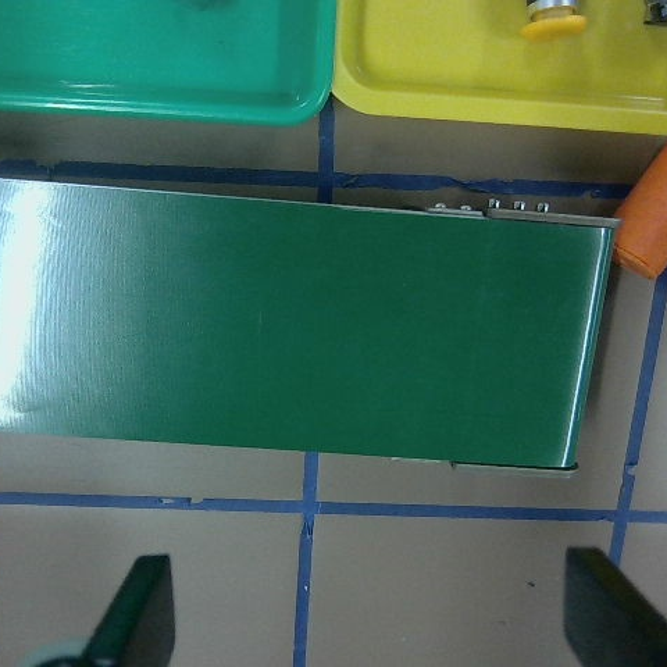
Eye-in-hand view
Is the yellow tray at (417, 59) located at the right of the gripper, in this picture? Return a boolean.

True

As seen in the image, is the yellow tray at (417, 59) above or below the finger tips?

Above.

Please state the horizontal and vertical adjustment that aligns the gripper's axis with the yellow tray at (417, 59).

5.1 centimeters to the right / 20.2 centimeters up.

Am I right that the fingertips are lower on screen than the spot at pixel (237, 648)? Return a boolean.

False.

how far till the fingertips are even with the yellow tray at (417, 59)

Roughly 27.1 centimeters.

